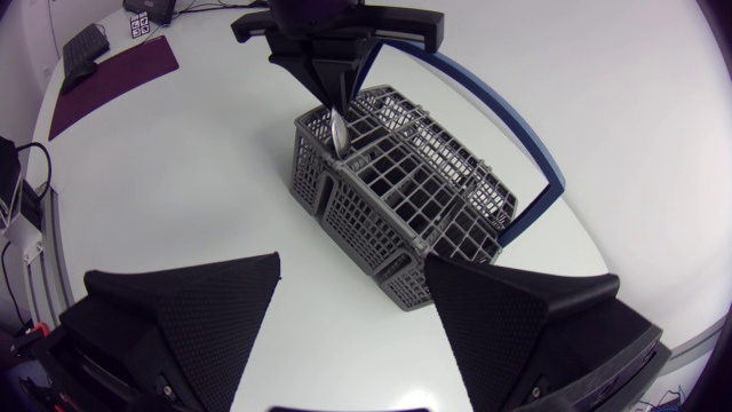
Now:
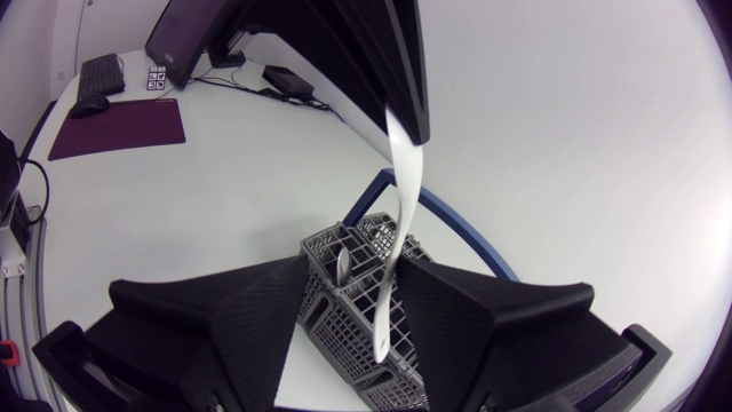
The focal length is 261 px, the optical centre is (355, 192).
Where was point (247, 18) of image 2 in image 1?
moved
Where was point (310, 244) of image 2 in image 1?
[306, 122]
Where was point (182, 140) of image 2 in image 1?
[175, 67]
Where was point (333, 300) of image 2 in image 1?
[337, 177]
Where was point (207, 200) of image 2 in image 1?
[207, 113]
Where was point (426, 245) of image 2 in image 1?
[442, 126]
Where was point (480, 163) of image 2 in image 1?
[493, 42]
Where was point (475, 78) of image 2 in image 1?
out of view
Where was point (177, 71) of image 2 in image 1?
[160, 11]
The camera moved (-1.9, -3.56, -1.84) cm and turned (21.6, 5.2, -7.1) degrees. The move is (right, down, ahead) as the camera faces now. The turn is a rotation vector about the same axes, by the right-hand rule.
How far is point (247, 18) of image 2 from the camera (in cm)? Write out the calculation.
Same point in image 1: it moved, so can't triangulate
Estimated depth ≈ 7.7 cm
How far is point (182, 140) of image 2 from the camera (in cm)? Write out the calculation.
Same point in image 1: (175, 67)
Lens distortion: too large to triangulate
Estimated depth ≈ 46.3 cm
